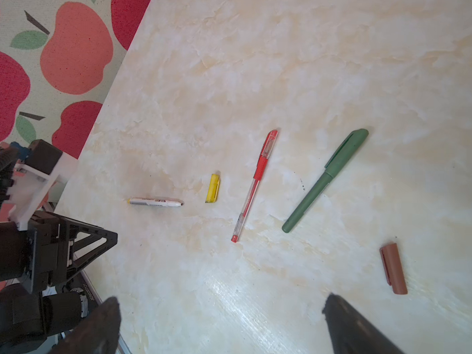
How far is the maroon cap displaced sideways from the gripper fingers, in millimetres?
right by 162
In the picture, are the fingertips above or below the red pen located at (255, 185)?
below
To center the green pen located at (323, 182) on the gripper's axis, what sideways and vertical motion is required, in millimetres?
right by 116, down by 27
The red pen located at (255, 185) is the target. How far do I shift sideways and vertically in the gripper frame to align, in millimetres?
right by 44, down by 51
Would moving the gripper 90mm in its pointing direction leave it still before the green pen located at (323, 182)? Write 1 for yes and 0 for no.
1
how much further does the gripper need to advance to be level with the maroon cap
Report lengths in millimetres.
94
